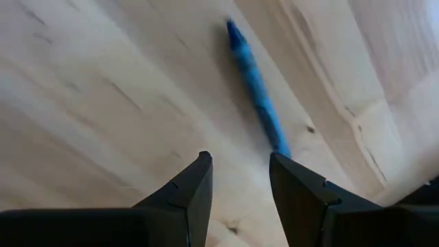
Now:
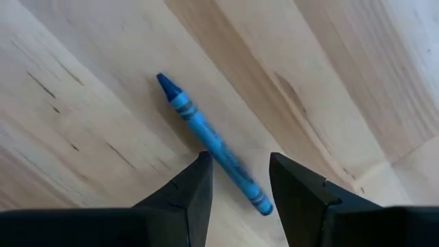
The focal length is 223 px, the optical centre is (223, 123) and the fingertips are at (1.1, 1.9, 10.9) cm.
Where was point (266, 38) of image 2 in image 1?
out of view
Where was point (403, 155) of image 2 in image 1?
[400, 93]
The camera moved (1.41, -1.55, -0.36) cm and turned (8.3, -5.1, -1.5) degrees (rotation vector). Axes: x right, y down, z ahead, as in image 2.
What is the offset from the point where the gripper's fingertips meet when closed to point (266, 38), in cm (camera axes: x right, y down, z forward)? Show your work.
Same point in image 1: out of view, so can't triangulate
Estimated depth ≈ 10.1 cm
Right of the camera = (x - centre x) · depth / focal length = (266 - 223) · 10.1 / 223 = 1.9 cm
Down from the camera = (y - centre y) · depth / focal length = (38 - 123) · 10.1 / 223 = -3.8 cm
Offset = (right, down, depth) - fingertips = (1.9, -3.8, 10.1) - (1.1, 1.9, 10.9) = (0.8, -5.7, -0.8) cm
Between the fingers? no
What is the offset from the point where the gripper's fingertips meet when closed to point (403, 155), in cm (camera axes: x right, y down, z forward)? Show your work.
Same point in image 1: (400, 93)
Lens distortion: small
Without the rotation = (400, 93) rotated by (-8.3, 5.1, 1.5) degrees = (434, 130)
Parallax in x = 434 - 403 = 31 px
Pixels from centre = 434 - 223 = 211 px
Depth = (focal length · move right - pixels from centre · move ahead) / parallax = (223 · 1.41 - 211 · (-0.36)) / 31 = (314.43 - (-75.96)) / 31 = 390.39 / 31 = 12.6 cm
Right of the camera = (x - centre x) · depth / focal length = (403 - 223) · 12.6 / 223 = 10.2 cm
Down from the camera = (y - centre y) · depth / focal length = (155 - 123) · 12.6 / 223 = 1.8 cm
Offset = (right, down, depth) - fingertips = (10.2, 1.8, 12.6) - (1.1, 1.9, 10.9) = (9.1, -0.1, 1.7) cm
Between the fingers? no
